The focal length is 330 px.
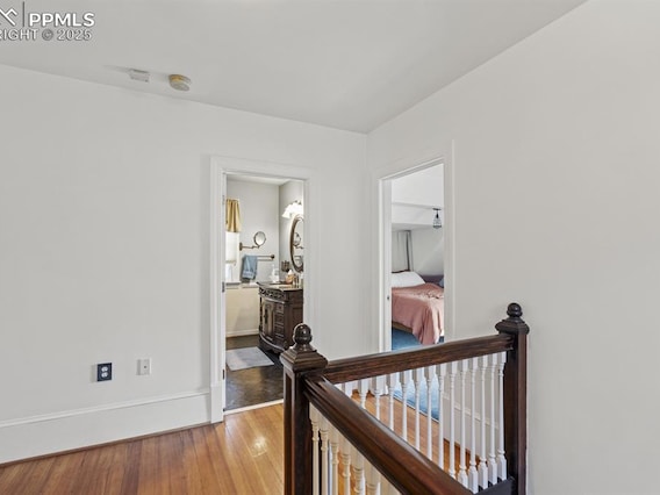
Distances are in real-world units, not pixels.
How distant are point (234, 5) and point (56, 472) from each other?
2.77m

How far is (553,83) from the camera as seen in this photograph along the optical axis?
172cm

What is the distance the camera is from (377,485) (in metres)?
0.79

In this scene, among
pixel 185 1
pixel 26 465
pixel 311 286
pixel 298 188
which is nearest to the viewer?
pixel 185 1

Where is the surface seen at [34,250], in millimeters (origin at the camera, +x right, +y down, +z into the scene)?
(-1913, 19, 2059)

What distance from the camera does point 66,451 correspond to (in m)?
2.07

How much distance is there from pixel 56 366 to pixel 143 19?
2164 millimetres

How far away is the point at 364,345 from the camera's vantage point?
319cm

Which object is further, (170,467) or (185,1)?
(170,467)

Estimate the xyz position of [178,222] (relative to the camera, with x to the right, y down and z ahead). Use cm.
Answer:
(-116, -19, 247)

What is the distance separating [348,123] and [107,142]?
6.34ft

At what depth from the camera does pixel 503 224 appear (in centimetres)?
196

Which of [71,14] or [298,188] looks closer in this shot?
[71,14]

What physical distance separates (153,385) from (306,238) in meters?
1.65

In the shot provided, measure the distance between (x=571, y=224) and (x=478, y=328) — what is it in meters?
0.82

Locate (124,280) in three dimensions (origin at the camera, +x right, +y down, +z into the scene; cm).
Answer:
(-147, 24, 229)

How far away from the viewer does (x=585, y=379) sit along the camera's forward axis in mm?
1576

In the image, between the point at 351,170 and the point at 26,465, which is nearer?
the point at 26,465

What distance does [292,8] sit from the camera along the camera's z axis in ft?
5.22

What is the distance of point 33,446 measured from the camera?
200 centimetres

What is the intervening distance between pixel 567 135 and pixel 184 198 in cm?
246

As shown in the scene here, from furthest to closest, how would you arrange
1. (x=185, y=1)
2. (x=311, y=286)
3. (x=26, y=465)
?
(x=311, y=286) > (x=26, y=465) > (x=185, y=1)

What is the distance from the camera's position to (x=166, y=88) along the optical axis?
2.34 meters
